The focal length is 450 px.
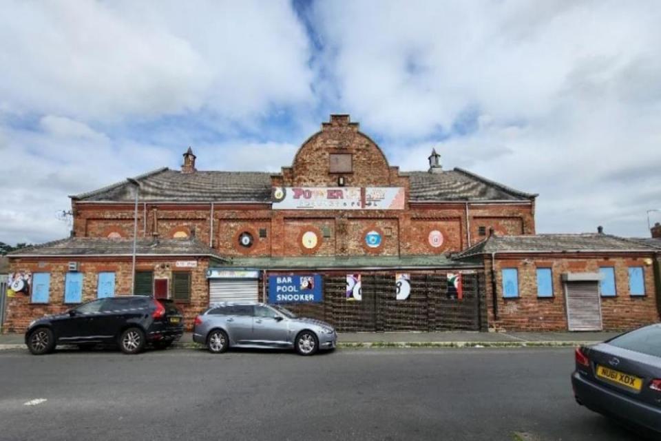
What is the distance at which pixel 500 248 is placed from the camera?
747 inches

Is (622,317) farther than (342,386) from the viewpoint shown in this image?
Yes

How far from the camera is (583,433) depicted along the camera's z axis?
18.8 feet

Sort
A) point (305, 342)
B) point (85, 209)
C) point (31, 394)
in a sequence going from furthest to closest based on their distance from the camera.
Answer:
1. point (85, 209)
2. point (305, 342)
3. point (31, 394)

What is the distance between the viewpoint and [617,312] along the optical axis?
18.9 meters

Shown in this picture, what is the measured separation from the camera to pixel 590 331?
18.5 meters

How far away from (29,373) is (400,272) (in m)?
13.5

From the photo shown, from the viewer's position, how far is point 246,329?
13078 mm

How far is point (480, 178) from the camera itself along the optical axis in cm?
2895

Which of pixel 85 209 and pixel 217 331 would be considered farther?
pixel 85 209

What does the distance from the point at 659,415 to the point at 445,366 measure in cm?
584

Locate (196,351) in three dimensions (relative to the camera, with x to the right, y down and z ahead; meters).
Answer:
(-3.99, 3.91, 13.38)

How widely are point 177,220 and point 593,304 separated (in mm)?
20987

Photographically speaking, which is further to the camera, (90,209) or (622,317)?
(90,209)

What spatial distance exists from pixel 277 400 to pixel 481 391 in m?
3.58

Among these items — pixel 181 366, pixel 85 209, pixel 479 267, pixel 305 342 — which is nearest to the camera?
pixel 181 366

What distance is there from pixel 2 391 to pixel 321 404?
5885 millimetres

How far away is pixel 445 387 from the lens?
26.8 ft

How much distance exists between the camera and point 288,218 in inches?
979

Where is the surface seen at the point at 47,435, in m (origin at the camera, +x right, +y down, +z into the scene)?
(-3.52, 2.67, 5.59)

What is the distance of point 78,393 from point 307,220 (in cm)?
1752

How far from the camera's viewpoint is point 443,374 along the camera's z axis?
9430mm

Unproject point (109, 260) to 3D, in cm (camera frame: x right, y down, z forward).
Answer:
(-913, 166, 1850)
